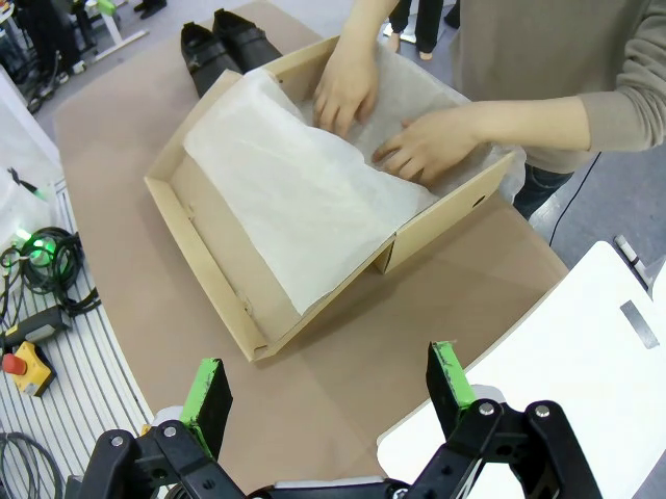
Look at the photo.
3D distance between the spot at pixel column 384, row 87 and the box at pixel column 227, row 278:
35 centimeters
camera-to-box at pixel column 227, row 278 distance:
53 centimeters
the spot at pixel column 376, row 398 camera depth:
41 centimeters
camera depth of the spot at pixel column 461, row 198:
42 centimeters
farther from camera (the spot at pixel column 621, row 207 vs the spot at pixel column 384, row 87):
The spot at pixel column 621, row 207
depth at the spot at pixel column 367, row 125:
52 centimeters
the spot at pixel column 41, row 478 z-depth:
51 centimeters
